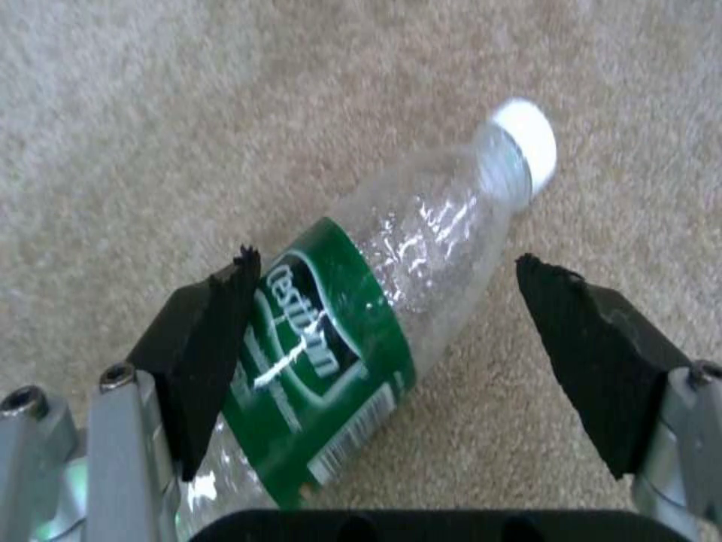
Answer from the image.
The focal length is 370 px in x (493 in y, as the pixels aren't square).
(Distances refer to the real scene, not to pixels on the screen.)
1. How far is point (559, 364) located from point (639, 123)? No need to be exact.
151 millimeters.
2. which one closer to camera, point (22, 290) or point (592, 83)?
Point (22, 290).
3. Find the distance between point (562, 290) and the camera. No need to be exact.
107 millimeters.
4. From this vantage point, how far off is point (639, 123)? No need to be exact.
197 millimeters.
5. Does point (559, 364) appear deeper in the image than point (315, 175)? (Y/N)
N.
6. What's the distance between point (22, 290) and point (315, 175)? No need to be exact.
137 millimeters.
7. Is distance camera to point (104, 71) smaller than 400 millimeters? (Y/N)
Y.
